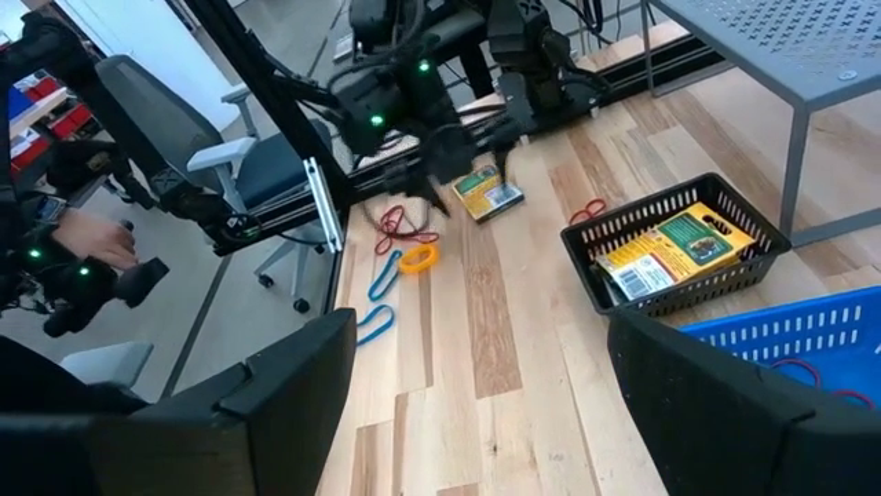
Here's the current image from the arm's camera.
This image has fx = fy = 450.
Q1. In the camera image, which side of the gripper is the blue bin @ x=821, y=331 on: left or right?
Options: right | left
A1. right

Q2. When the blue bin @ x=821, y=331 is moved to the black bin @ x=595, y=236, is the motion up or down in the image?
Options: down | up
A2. up

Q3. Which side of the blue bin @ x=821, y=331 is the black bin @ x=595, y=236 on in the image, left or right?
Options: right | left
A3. left

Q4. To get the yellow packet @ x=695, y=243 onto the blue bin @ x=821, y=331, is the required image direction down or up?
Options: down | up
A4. down

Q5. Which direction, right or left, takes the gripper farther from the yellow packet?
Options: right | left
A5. left

